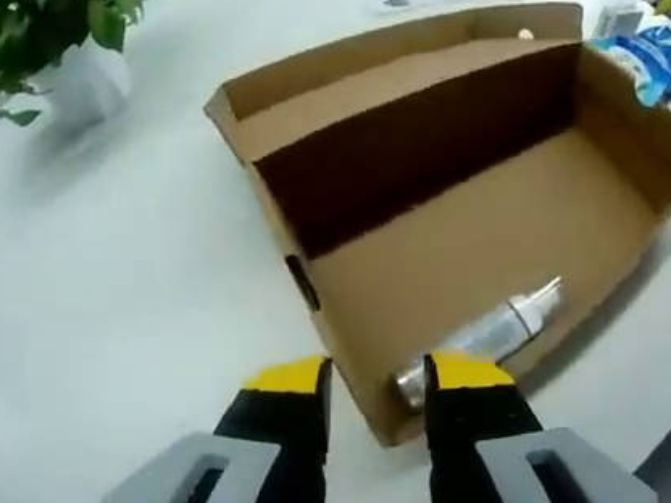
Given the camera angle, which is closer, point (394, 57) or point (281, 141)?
point (281, 141)

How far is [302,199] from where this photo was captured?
0.213 metres

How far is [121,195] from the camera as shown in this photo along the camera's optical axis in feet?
1.006

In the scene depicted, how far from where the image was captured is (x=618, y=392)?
0.161 metres

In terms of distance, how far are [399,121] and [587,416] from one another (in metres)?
0.235

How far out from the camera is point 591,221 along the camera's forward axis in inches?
8.49

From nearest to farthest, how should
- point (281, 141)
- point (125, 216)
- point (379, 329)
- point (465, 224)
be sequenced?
point (281, 141) < point (379, 329) < point (465, 224) < point (125, 216)

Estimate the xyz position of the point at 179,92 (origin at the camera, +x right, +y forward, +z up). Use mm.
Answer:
(-207, 371, 193)

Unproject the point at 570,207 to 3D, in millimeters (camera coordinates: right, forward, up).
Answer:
(187, 225, 30)

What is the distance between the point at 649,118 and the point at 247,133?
0.323m

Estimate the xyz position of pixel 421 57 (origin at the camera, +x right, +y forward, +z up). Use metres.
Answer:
(0.084, 0.294, 0.194)

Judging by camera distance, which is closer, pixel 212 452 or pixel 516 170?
pixel 212 452

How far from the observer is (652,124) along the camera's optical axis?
16.8 cm

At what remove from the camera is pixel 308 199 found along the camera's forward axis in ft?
0.708

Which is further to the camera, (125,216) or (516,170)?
(125,216)

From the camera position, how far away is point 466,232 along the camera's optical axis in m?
0.232

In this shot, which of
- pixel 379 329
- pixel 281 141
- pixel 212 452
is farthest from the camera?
pixel 379 329

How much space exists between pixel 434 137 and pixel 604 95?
16.9 centimetres

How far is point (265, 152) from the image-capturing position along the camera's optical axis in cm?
17.9

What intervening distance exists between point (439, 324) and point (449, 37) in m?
0.311

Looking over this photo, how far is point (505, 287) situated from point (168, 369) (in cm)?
24.8

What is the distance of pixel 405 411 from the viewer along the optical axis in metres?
0.172
